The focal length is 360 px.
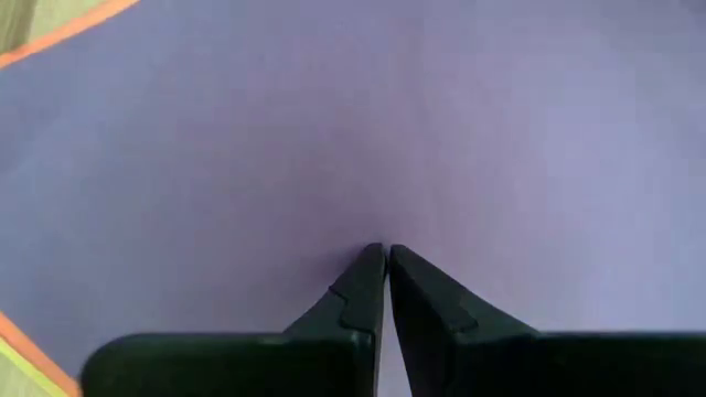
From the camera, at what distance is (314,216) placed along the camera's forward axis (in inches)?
4.11

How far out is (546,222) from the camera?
12.5 cm

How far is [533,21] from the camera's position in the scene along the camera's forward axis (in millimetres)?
119

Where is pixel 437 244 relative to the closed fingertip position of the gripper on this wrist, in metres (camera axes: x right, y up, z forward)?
(0.016, 0.005, 0.006)

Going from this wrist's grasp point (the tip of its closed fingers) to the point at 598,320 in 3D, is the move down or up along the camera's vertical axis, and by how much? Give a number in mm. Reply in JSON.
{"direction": "down", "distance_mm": 27}

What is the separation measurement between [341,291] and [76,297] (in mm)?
72

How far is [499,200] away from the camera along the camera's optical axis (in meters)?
0.119

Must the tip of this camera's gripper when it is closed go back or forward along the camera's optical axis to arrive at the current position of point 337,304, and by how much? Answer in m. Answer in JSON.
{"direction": "back", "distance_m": 0.043}

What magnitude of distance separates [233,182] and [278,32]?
0.043m

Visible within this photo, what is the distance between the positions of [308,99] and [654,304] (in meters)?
0.159

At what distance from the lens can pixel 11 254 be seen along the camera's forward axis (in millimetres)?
87

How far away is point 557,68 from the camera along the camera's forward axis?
122 millimetres

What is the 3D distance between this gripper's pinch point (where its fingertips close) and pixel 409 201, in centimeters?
2.1

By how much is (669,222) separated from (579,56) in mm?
77

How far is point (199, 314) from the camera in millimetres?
99

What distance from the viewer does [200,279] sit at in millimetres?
98

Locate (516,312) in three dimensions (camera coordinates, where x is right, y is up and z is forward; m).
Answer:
(0.057, -0.039, 0.126)

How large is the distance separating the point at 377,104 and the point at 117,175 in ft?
0.239

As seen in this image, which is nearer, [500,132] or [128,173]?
[128,173]

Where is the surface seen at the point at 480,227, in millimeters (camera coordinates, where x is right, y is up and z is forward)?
(41, -8, 119)

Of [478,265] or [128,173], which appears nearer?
[128,173]

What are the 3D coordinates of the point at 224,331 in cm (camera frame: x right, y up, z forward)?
(-3.7, -3.7, 10.1)

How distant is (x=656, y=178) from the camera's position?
0.448 feet

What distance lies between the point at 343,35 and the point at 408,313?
0.078 m
